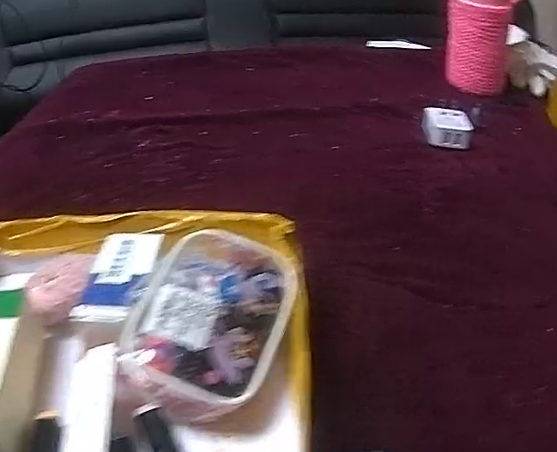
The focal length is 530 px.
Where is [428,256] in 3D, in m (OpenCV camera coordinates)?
(0.109, 0.019, 0.371)

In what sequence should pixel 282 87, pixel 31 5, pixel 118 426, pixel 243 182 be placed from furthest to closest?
pixel 31 5, pixel 282 87, pixel 243 182, pixel 118 426

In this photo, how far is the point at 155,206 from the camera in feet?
1.388

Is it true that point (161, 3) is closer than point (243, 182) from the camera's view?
No

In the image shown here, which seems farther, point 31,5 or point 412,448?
point 31,5

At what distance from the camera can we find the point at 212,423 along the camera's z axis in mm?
250

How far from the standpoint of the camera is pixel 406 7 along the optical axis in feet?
5.004

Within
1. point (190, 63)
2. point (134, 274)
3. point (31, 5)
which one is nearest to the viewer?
point (134, 274)

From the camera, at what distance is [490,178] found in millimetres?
465

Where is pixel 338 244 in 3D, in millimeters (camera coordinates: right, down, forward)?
(43, 13, 378)

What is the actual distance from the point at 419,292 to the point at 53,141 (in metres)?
0.409

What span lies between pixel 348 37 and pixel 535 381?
142.0 cm

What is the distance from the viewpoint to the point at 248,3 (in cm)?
146.9

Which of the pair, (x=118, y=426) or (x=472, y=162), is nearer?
(x=118, y=426)

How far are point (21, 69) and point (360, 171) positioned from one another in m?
1.372

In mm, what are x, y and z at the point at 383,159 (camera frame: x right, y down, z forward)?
(99, -63, 486)

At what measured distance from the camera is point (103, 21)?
1442 millimetres

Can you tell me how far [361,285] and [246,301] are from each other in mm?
105

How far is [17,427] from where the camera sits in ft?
0.709

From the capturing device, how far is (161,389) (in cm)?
22.9

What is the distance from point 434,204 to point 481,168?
9.3cm

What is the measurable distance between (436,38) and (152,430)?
1.617 m

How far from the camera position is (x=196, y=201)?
1.400 feet
